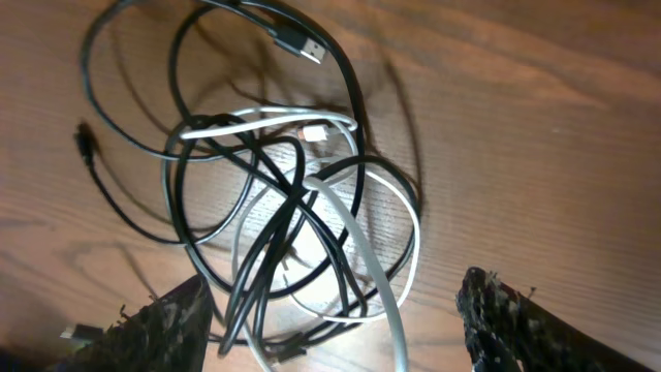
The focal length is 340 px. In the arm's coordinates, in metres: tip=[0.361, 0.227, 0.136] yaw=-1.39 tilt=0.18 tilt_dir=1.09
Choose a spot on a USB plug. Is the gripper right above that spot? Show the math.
USB plug: at (300, 43)
Where the gripper would land: (358, 171)
Gap right in the image ≈ -0.037 m
Gap up in the image ≈ 0.080 m
Image right, in the arm's axes = (cos(yaw), sin(yaw)) = (cos(-1.39), sin(-1.39)) = (0.180, -0.984)
Image up, in the arm's axes = (-sin(yaw), cos(yaw)) = (0.984, 0.180)
Move = gap right × image right + gap up × image up = -0.037 × (0.180, -0.984) + 0.080 × (0.984, 0.180) = (0.072, 0.051) m
New position = tip + move = (0.361, 0.227) + (0.072, 0.051) = (0.433, 0.278) m
Length of the move = √(0.072² + 0.051²) = 0.088 m
Lined up (within 0.02 m)? 0.088 ≥ 0.02, so no
